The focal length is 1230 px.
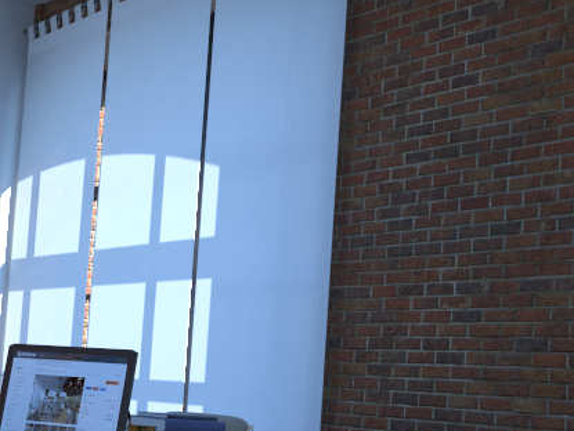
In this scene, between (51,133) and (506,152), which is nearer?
(506,152)

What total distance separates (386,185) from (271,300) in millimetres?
964

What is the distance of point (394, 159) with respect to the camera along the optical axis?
6.29 metres

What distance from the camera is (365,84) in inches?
258

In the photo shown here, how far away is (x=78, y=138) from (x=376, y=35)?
299 cm

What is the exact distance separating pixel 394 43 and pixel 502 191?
113 cm

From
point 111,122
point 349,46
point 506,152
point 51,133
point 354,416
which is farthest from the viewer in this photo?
point 51,133

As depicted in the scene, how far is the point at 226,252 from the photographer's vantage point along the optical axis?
7.16m

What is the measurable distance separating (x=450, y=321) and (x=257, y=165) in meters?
1.72

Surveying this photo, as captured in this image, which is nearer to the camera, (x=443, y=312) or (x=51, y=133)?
(x=443, y=312)

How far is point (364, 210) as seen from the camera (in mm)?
6406

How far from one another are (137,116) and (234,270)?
1.61 m

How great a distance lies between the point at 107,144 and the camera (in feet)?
27.6

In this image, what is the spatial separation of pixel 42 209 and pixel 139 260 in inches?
58.7

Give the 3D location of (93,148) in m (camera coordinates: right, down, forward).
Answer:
(-1.36, -0.47, 8.57)

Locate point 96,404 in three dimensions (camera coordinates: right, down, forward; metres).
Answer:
(-0.47, 0.46, 2.96)

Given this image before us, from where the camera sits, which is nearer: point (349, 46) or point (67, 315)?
point (349, 46)

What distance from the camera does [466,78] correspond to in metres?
5.99

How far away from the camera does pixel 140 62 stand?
823cm

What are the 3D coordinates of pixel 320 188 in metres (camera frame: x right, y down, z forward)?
(0.17, -0.14, 6.59)

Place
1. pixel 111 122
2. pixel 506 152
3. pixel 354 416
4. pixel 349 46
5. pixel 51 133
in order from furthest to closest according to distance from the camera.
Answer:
pixel 51 133 > pixel 111 122 > pixel 349 46 > pixel 354 416 > pixel 506 152

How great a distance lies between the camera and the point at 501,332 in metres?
5.58

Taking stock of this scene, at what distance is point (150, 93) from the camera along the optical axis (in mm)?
8082
